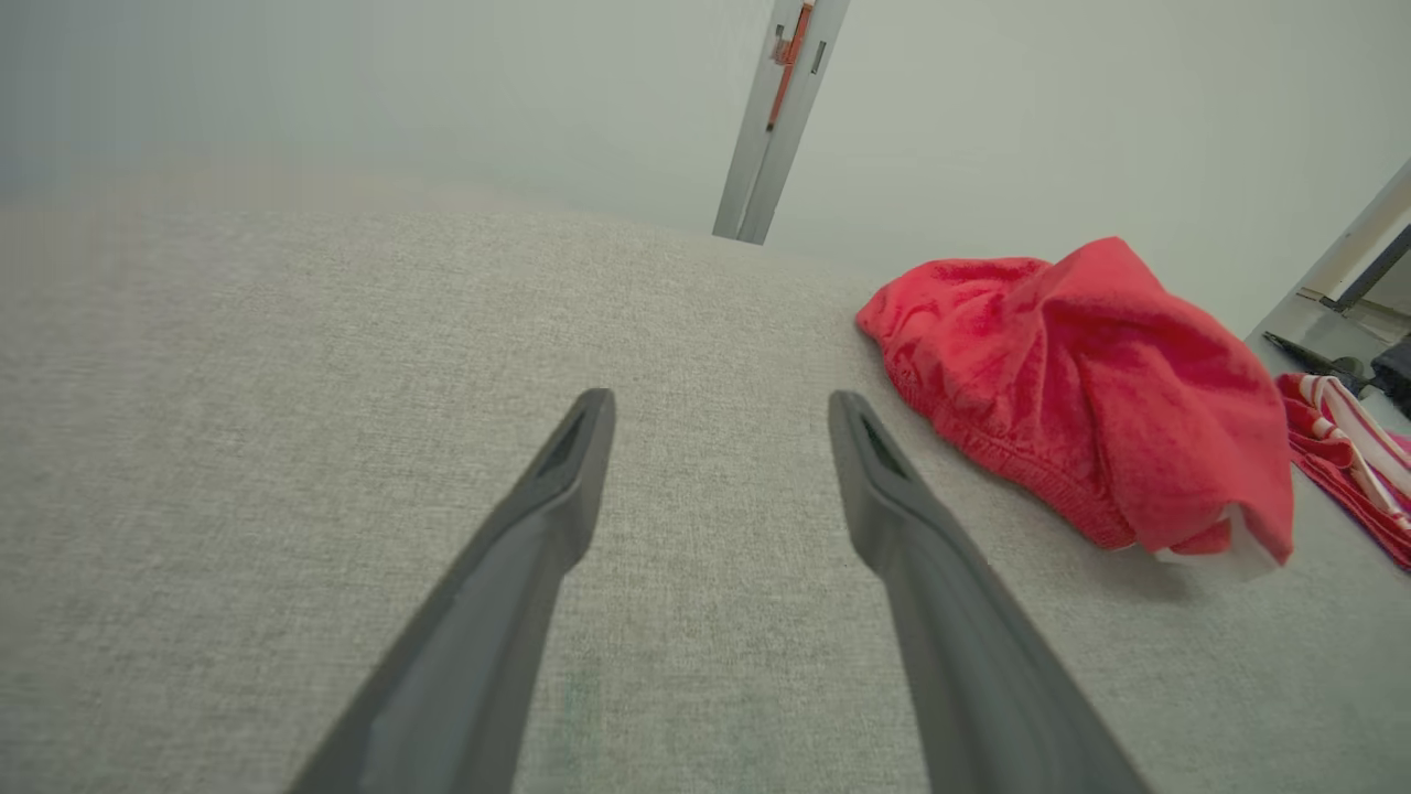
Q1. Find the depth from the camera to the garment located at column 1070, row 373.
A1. 233 millimeters

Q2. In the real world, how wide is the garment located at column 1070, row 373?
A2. 100 millimeters

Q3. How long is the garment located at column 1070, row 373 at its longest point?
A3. 213 millimeters

